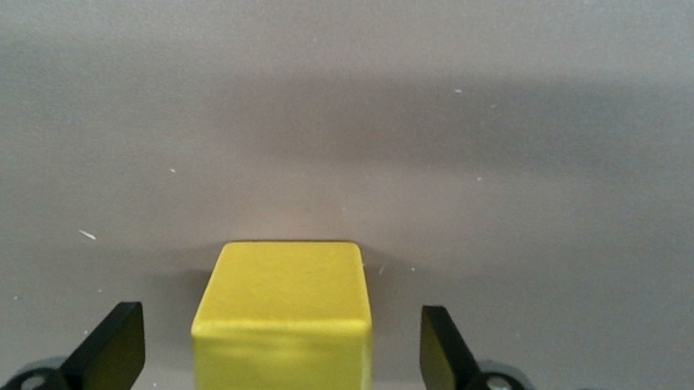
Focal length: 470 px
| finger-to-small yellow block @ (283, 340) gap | 37mm. |
